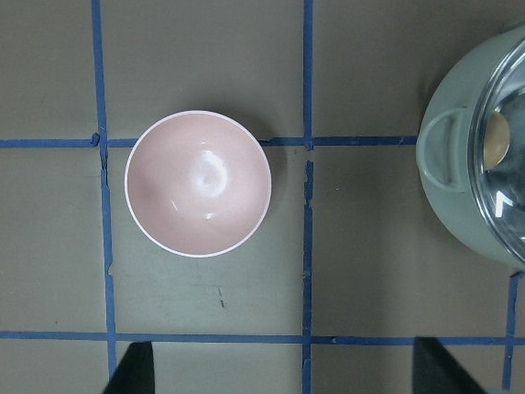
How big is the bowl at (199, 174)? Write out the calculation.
Physical size: about 14.9 cm
Edges: (197, 111), (197, 257)
Size in pixels = 257 - 111 = 146 px
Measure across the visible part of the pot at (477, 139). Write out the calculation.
Physical size: about 19.4 cm
Edges: (476, 47), (476, 251)
Size in pixels = 251 - 47 = 204 px
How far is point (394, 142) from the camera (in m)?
0.481
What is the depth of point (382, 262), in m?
0.497
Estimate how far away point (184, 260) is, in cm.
50.8
